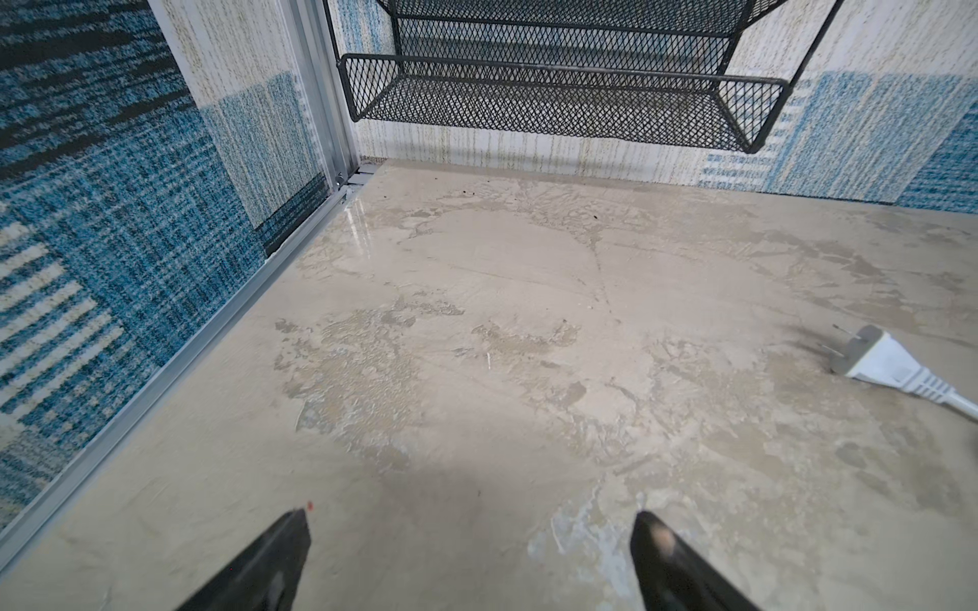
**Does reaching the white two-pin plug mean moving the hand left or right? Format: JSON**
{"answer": "right"}

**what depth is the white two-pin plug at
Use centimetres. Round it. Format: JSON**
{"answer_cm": 20}

